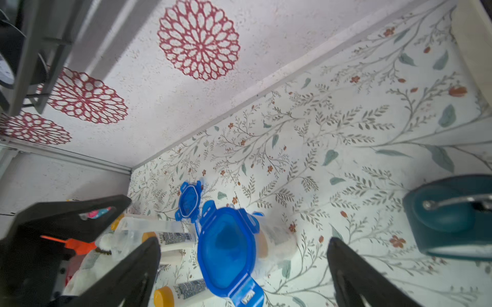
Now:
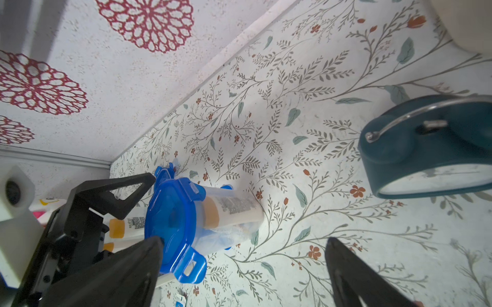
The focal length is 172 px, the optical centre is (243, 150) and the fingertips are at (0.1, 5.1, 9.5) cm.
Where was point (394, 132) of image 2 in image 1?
[453, 205]
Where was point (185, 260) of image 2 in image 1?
[245, 289]
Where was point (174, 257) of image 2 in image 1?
[233, 283]
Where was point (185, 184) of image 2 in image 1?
[244, 215]
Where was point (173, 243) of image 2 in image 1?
[230, 269]
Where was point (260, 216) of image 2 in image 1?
[293, 249]
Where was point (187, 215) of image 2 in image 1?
[249, 246]
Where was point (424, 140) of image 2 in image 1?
[482, 218]
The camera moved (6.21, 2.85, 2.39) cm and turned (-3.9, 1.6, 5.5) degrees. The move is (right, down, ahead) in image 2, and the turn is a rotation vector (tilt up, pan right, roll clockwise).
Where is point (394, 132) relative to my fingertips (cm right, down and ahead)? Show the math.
In image 1: (453, 205)
Lens distortion: small
Corrected for the turn = (453, 205) rotated by (3.9, -1.6, -5.5) degrees = (442, 172)
Disparity in x = 442 - 394 = 48 px
Pixels from centre = 442 - 243 = 199 px
Depth = (focal length * move right - pixels from centre * move ahead) / disparity = (172 * 6.21 - 199 * 2.39) / 48 = (1068.12 - 475.61) / 48 = 592.51 / 48 = 12.3 cm
Right of the camera = (x - centre x) * depth / focal length = (394 - 243) * 12.3 / 172 = 10.8 cm
Down from the camera = (y - centre y) * depth / focal length = (132 - 150) * 12.3 / 172 = -1.3 cm
From the fingertips = (right, down, depth) - fingertips = (10.8, -1.3, 12.3) - (0.1, 5.1, 9.5) = (10.7, -6.4, 2.8) cm
Between the fingers? no
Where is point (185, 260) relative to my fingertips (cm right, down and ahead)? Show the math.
In image 1: (245, 289)
Lens distortion: small
Corrected for the turn = (245, 289) rotated by (3.9, -1.6, -5.5) degrees = (252, 270)
Disparity in x = 252 - 185 = 67 px
Pixels from centre = 252 - 243 = 9 px
Depth = (focal length * move right - pixels from centre * move ahead) / disparity = (172 * 6.21 - 9 * 2.39) / 67 = (1068.12 - 21.51) / 67 = 1046.61 / 67 = 15.6 cm
Right of the camera: about -5.3 cm
Down from the camera: about 9.3 cm
From the fingertips = (right, down, depth) - fingertips = (-5.3, 9.3, 15.6) - (0.1, 5.1, 9.5) = (-5.4, 4.2, 6.1) cm
Between the fingers? no
